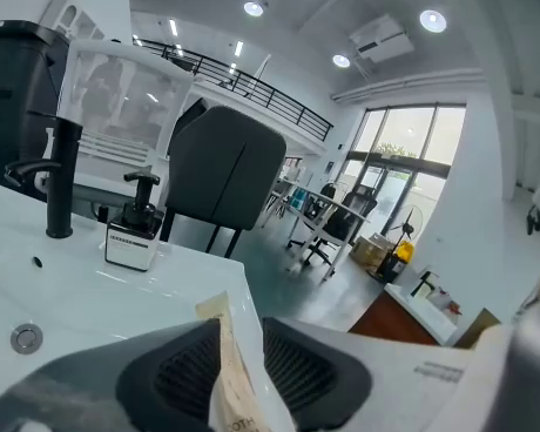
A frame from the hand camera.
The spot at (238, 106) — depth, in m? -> About 4.907 m.
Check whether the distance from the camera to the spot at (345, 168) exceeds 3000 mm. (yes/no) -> yes
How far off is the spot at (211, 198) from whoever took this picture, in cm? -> It's 61.7 cm away.
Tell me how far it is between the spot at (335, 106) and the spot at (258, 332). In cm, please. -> Around 727.9 cm.
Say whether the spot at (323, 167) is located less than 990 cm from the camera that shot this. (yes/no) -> yes
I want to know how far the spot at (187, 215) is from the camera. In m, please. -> Around 0.632 m.
